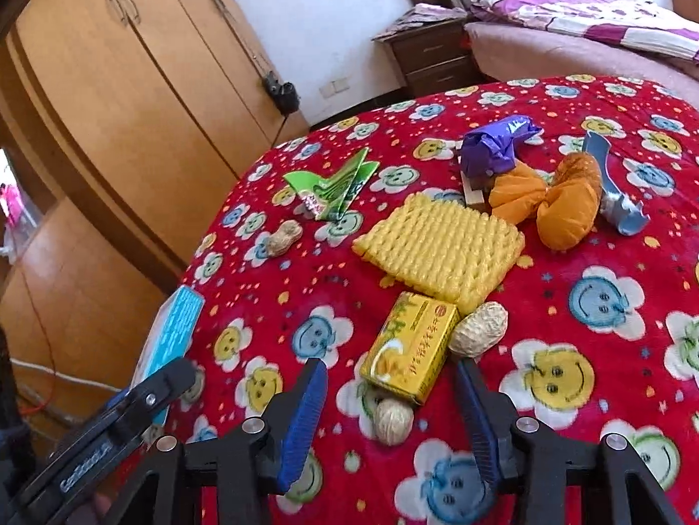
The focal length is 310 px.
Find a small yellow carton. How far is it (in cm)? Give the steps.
Position in the image: (411, 349)
Edges: (389, 392), (432, 298)
Apparent size = √((432 − 389)² + (392 − 298)²) = 103 px
Physical size ≈ 4.2 cm
Depth = focal length × physical size / apparent size = 310 × 4.2 / 103 = 12.6 cm
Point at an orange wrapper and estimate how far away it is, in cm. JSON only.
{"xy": [556, 203], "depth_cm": 12.9}
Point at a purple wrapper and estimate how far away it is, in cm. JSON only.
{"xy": [493, 146], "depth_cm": 15.5}
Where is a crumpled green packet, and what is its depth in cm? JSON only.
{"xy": [336, 188], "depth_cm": 23.9}
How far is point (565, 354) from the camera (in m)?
0.11
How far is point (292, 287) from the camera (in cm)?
19.3
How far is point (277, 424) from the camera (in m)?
0.08
